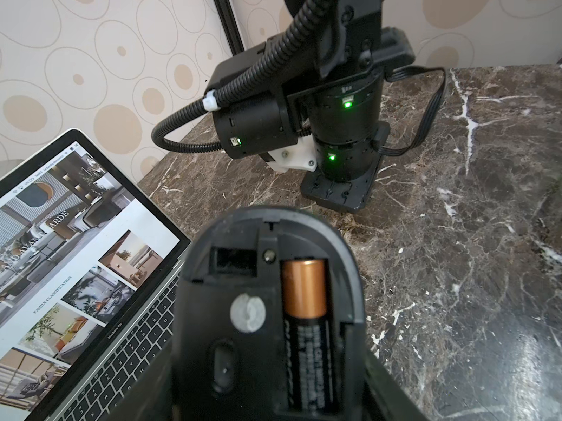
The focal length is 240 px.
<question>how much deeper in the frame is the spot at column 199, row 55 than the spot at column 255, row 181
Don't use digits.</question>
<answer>Twenty-one centimetres</answer>
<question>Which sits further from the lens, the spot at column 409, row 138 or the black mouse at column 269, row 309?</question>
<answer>The spot at column 409, row 138</answer>
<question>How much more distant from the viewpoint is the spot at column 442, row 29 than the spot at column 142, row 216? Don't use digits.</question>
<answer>Nineteen centimetres</answer>
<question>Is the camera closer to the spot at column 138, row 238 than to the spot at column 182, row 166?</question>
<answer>Yes</answer>
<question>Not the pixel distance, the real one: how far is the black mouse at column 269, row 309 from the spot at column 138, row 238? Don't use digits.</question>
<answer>Thirty-one centimetres</answer>
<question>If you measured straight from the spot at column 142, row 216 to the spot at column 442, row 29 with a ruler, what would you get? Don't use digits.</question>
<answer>Sixty-five centimetres</answer>
